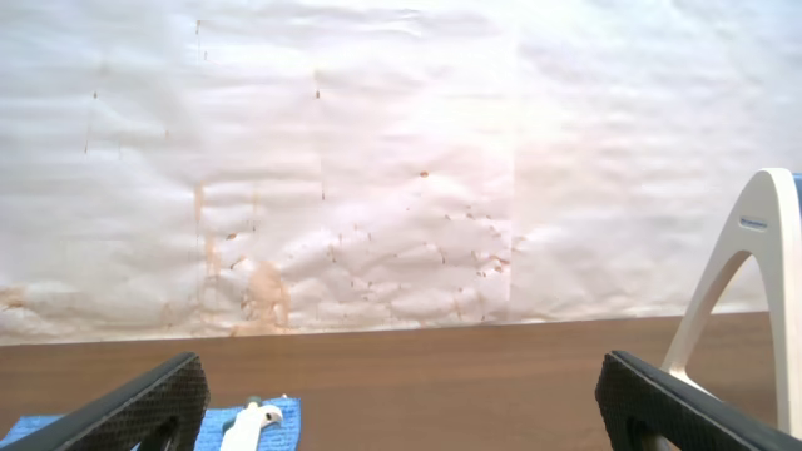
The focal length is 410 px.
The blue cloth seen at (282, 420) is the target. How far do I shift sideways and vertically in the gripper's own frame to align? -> left by 13.3 centimeters; down by 30.5 centimeters
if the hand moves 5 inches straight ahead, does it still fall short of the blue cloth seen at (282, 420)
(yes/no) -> yes
